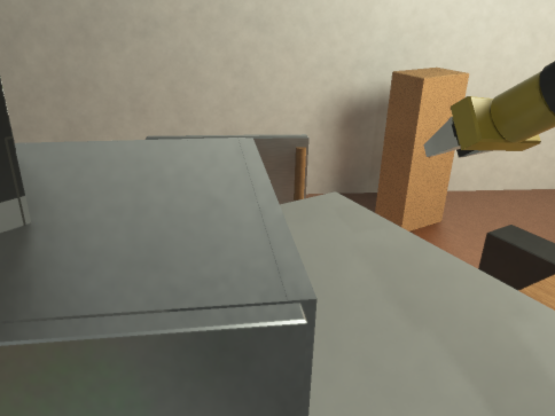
Any idea how far pixel (x=251, y=225) is from pixel (x=524, y=96) in inches?
15.0
Estimate the camera's range to pixel (x=454, y=73). I need it in inches.
96.5
What is the distance between the camera and pixel (x=524, y=96) in inches?
20.6
